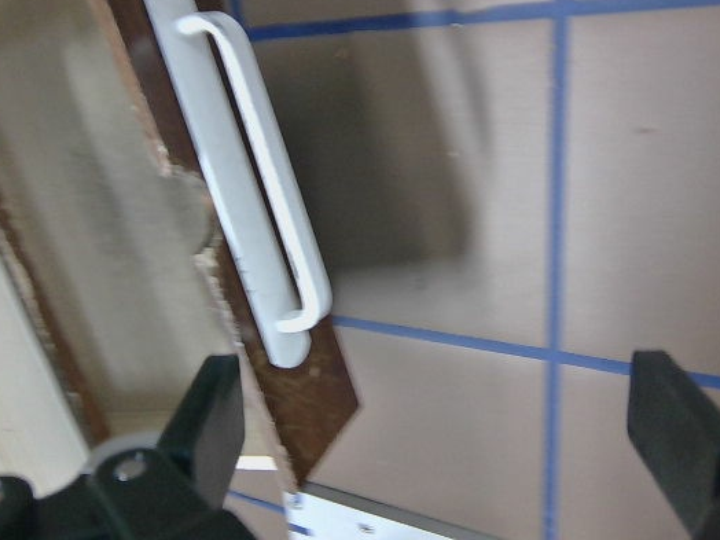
The gripper is lined up with the handle at x=182, y=30 once it moves 4.4 inches left and 3.5 inches up.
Ignoring sideways offset, the handle at x=182, y=30 is ahead of the fingertips along the approach axis by 6.4 inches.
